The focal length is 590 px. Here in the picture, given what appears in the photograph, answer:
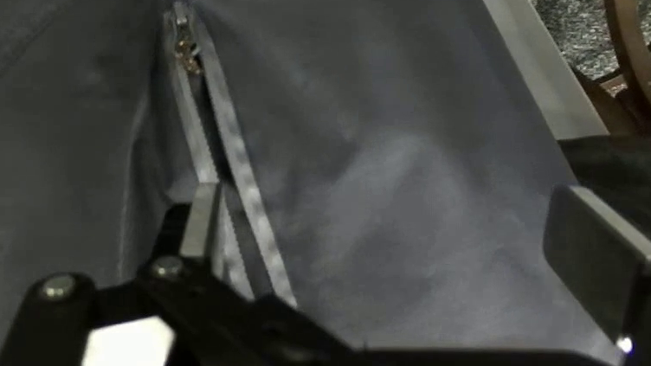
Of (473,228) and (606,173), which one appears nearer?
(473,228)

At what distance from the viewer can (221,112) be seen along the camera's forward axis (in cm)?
17.8

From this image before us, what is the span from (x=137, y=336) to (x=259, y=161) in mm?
81

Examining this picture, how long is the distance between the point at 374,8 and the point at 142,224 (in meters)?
0.10

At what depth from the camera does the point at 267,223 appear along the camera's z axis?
17.4 centimetres

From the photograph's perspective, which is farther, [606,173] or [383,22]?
[606,173]

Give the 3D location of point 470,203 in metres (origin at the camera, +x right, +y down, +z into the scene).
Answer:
(0.043, 0.006, 0.184)

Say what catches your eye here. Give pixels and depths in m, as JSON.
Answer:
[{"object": "pale-edged zip", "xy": [244, 170], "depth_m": 0.176}]

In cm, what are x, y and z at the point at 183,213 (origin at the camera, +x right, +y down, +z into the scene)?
(-3.4, 0.7, 14.0)

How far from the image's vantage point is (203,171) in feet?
0.58

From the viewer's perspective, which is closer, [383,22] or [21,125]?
[21,125]

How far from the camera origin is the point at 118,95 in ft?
0.57

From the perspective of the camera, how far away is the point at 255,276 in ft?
0.57

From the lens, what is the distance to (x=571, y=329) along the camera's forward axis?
192 mm

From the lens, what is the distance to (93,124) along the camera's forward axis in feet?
0.56

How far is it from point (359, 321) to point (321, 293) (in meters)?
0.01

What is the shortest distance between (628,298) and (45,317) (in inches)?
4.34

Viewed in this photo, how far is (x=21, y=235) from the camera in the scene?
16.3 centimetres
